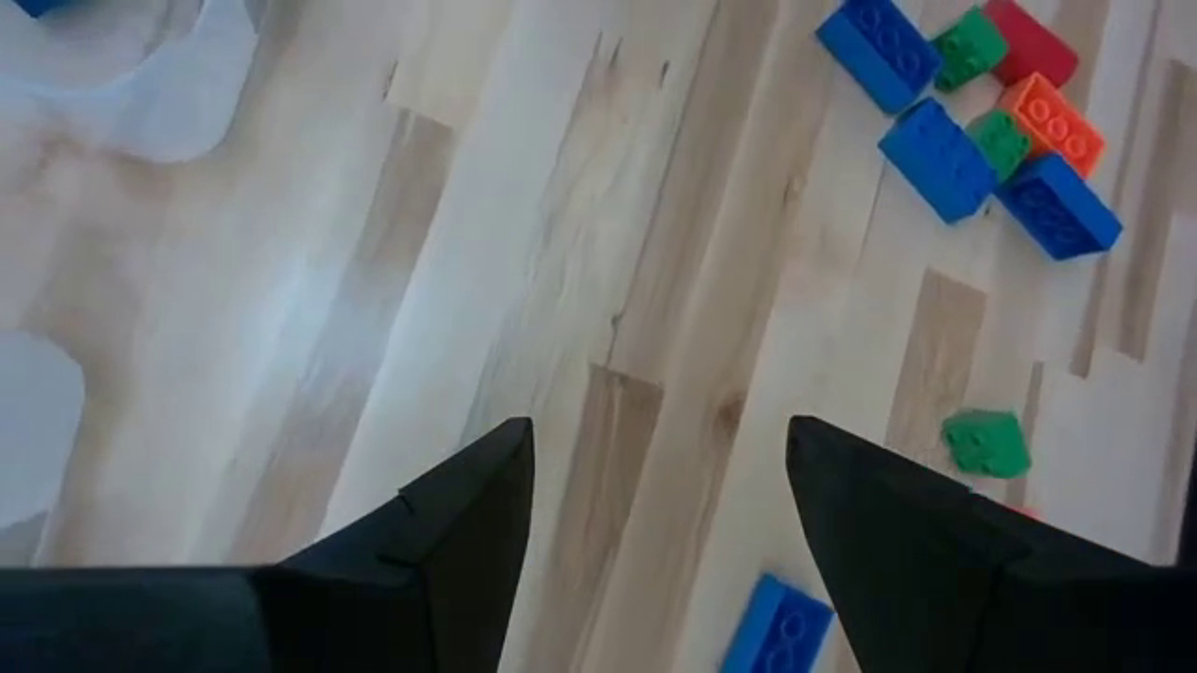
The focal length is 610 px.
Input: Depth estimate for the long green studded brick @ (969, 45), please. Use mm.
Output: 329
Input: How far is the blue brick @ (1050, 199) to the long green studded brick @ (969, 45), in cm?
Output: 9.9
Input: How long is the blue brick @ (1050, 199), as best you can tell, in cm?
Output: 6.6
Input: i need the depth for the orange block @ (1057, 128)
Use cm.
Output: 35.2
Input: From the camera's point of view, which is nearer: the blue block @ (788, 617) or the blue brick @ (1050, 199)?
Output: blue block
